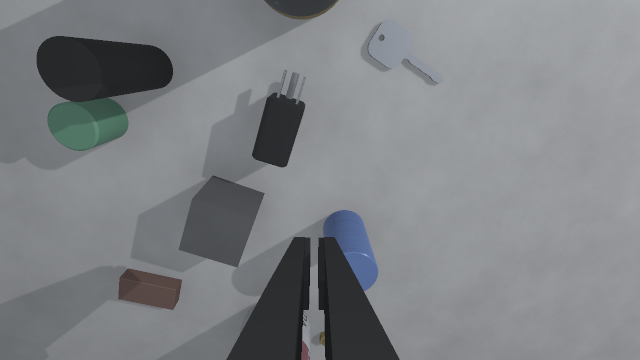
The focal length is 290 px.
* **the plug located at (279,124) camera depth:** 0.185 m
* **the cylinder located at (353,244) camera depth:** 0.201 m
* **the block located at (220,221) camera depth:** 0.201 m
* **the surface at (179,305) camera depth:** 0.283 m
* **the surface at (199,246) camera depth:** 0.208 m
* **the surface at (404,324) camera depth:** 0.299 m
